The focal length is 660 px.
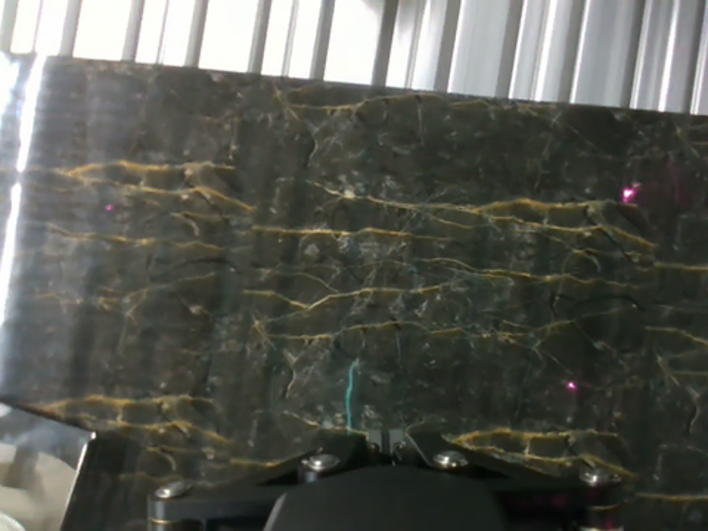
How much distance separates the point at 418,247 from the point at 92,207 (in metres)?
0.210

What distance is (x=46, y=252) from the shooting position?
44.0 centimetres

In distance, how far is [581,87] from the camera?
427 mm

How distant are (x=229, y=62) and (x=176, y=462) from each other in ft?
0.849

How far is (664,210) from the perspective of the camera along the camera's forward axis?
0.420 meters

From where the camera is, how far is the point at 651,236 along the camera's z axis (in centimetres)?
42.1

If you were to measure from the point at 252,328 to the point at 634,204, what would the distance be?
10.22 inches

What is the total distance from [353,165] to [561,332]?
0.172 m

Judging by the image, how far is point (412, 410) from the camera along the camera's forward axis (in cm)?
42.8

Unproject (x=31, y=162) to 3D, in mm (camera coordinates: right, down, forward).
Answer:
(-205, -65, 441)

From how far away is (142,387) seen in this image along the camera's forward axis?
43.6 centimetres

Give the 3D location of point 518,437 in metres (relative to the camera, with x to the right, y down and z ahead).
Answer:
(0.106, 0.111, 0.424)

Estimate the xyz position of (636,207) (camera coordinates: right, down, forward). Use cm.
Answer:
(18.3, -3.8, 42.1)

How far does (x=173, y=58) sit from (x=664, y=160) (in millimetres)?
325

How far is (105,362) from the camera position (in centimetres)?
43.8

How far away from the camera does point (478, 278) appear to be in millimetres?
426

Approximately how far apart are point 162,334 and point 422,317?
166 mm

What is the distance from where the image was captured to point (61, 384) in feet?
1.439
